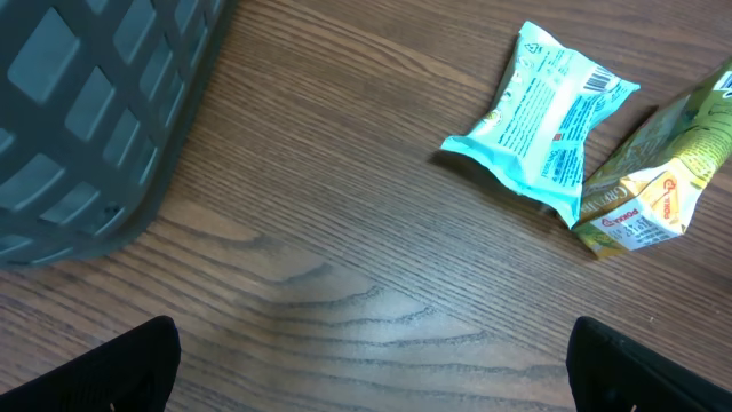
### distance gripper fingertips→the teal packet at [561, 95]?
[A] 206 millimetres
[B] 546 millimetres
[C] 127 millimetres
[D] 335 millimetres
[A]

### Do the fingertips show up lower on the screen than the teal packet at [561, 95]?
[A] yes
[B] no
[A]

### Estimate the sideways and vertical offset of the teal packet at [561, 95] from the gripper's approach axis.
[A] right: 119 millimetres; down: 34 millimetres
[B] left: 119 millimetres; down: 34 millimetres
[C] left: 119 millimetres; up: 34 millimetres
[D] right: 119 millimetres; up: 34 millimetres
[D]

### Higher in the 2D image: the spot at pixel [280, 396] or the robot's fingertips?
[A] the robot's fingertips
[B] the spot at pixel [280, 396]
[A]

